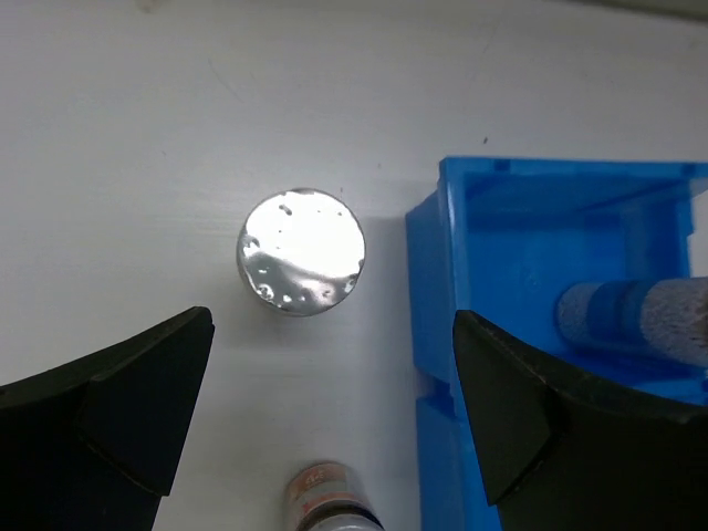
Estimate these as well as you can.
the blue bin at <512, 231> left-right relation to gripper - right
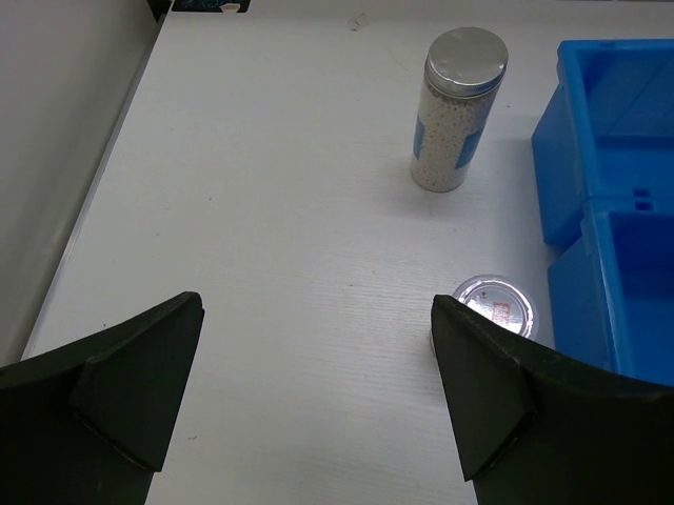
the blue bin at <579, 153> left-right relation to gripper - right
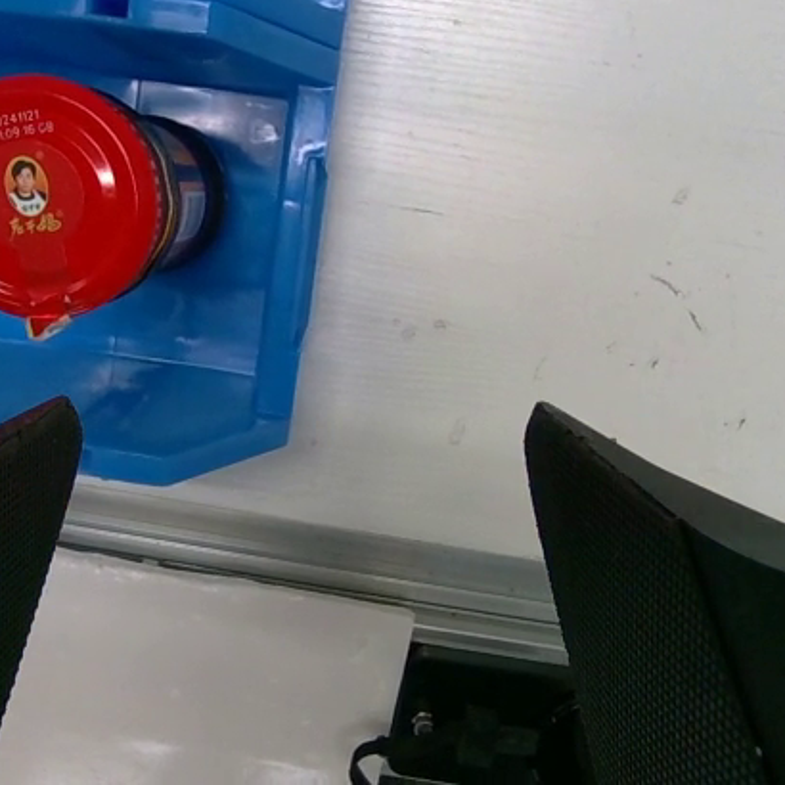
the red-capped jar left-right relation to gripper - left
